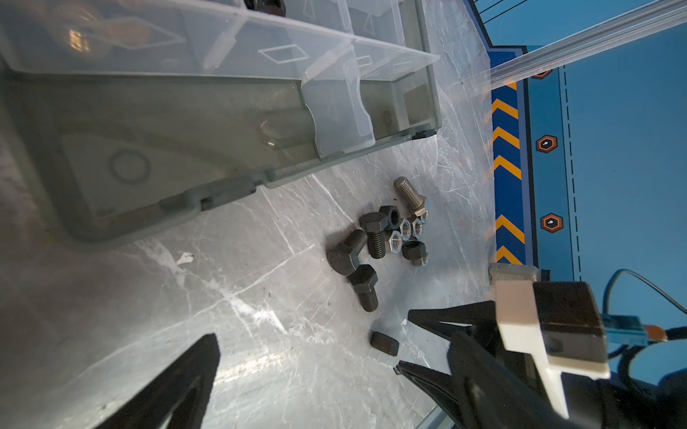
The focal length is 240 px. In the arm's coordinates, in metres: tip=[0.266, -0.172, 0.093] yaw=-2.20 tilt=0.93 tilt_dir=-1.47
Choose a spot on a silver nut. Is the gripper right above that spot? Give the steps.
Silver nut: pixel (392, 236)
Spot straight below the gripper: (239, 306)
Offset right in the picture ≈ 0.157 m
Offset up in the picture ≈ 0.040 m
Picture right, in the arm's axes = (cos(yaw), sin(yaw)) = (cos(-2.20), sin(-2.20)) = (-0.589, -0.808)
Picture up, in the arm's axes = (-sin(yaw), cos(yaw)) = (0.808, -0.589)
Move = offset right · picture right + offset up · picture up = 0.157 · (-0.589, -0.808) + 0.040 · (0.808, -0.589) = (-0.060, -0.150) m
Target = tip + move = (0.266, -0.172) + (-0.060, -0.150) = (0.206, -0.322) m
Length of the move = √((-0.060)² + (-0.150)²) = 0.162 m
Lined up (within 0.02 m)? 0.162 ≥ 0.02, so no
